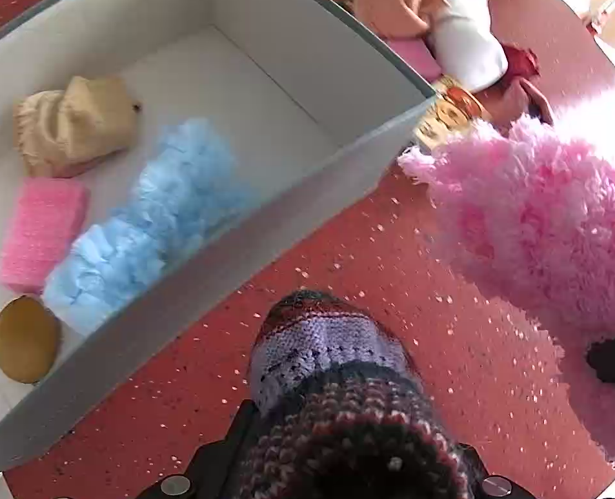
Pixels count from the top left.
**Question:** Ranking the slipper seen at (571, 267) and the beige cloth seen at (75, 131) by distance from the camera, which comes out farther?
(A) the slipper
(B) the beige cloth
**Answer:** (B)

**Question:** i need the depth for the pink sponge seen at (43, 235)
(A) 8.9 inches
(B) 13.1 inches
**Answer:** (A)

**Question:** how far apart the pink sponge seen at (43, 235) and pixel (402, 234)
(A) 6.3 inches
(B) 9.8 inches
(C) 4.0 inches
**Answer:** (B)

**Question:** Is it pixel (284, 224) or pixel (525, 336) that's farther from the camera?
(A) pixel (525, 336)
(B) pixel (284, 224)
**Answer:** (A)

